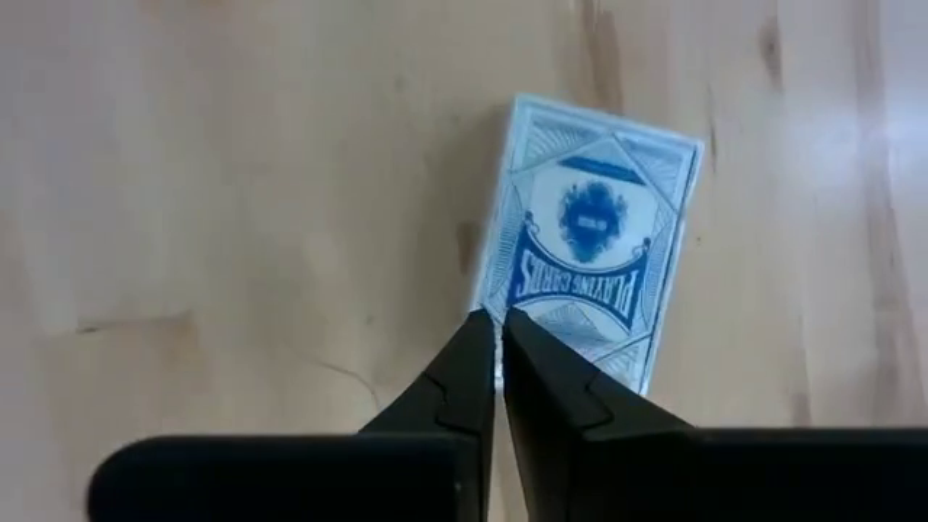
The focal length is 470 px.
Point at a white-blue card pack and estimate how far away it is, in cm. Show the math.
Pixel: (598, 171)
Edges: (490, 222), (675, 265)
Apparent span = √((675 − 490)² + (265 − 222)²) = 190 px
Actual span ≈ 6.2 cm
Depth = focal length × actual span / apparent span = 470 × 6.2 / 190 = 15.3 cm
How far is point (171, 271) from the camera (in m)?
0.149
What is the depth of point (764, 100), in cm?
17.5
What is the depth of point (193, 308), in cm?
15.1
